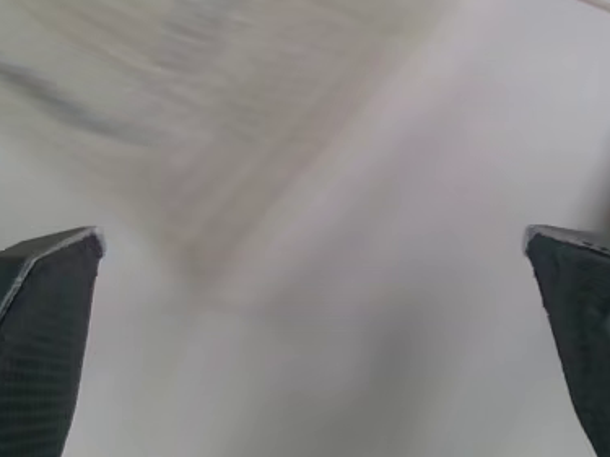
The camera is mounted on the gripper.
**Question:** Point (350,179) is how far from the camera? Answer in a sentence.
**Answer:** Relative to the camera, point (350,179) sits at a depth of 28.6 cm.

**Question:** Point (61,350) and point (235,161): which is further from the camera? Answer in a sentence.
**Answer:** Between point (61,350) and point (235,161), the object deeper in the scene is point (235,161).

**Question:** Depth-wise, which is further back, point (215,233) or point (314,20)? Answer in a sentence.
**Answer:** Of point (215,233) and point (314,20), the one with the larger depth is point (314,20).

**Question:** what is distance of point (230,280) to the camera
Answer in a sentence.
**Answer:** In this image, the depth of point (230,280) is roughly 26.2 cm.

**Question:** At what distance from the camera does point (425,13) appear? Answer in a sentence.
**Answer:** The camera is separated from point (425,13) by 33.1 cm.

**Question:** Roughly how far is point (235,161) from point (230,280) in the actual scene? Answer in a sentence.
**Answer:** From point (235,161) to point (230,280) it is 6.1 cm.

